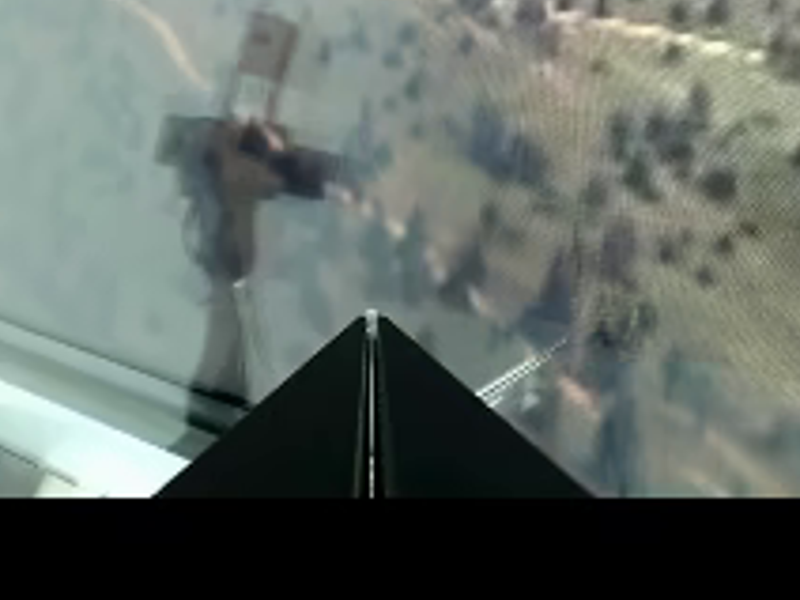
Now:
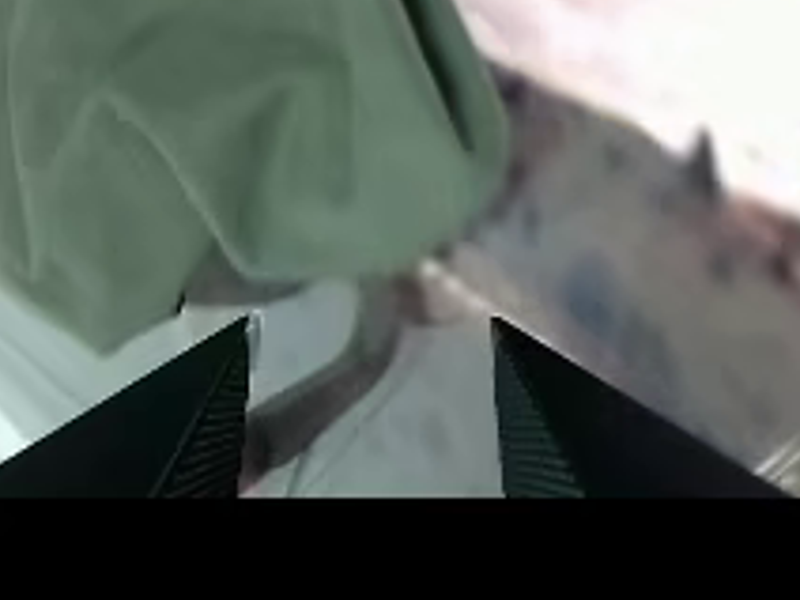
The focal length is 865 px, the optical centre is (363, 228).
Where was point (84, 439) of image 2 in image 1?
on the gripper
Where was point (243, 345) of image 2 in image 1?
on the gripper
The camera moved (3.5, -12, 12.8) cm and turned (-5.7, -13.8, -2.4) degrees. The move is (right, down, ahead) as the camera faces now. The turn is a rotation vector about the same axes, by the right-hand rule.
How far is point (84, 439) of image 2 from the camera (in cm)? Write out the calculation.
In image 1: it moves with the camera, so can't triangulate
Depth by eye ≈ 13.5 cm
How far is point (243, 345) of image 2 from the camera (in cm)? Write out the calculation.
In image 1: it moves with the camera, so can't triangulate
Depth by eye ≈ 18.3 cm
